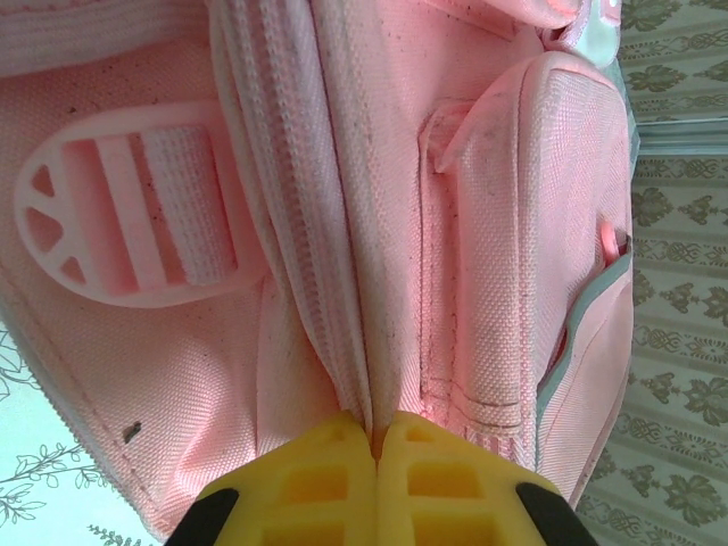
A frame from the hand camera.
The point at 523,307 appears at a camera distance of 0.107 meters.
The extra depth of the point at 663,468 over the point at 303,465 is 0.563 meters.
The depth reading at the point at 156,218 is 0.078 meters.
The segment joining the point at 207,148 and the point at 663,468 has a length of 0.780 meters.
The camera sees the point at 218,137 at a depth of 0.080 meters.
